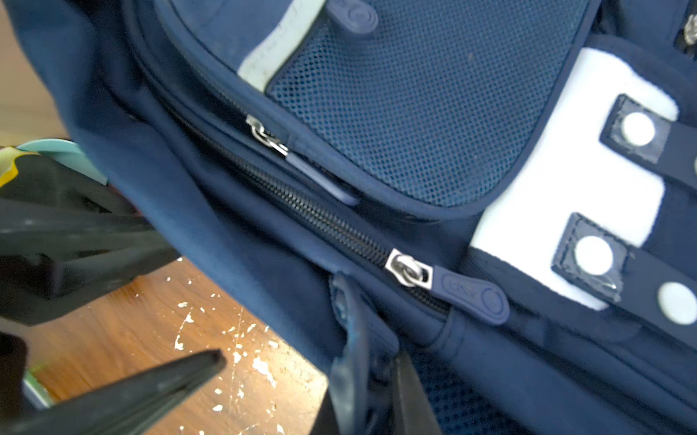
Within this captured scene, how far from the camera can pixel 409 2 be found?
116 mm

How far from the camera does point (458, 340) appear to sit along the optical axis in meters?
0.109

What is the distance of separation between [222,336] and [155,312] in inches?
3.15

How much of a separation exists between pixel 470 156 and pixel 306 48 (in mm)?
80

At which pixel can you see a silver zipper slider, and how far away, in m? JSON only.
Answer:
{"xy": [408, 269], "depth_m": 0.108}

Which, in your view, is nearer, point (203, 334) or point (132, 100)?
point (132, 100)

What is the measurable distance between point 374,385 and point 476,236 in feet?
0.261

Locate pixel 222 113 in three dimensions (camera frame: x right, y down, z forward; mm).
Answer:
(-53, -41, 108)

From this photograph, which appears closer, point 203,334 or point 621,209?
point 621,209

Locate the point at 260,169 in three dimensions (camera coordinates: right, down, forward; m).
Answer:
(-0.037, -0.019, 0.109)

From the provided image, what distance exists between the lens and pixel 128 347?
10.26 inches

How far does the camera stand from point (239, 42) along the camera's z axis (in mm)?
95

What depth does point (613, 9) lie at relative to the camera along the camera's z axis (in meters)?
0.134

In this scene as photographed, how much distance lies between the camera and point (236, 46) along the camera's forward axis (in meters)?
0.095

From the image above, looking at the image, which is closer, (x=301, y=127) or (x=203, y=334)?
(x=301, y=127)

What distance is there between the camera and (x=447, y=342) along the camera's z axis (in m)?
0.109

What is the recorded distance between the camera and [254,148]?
0.351 ft
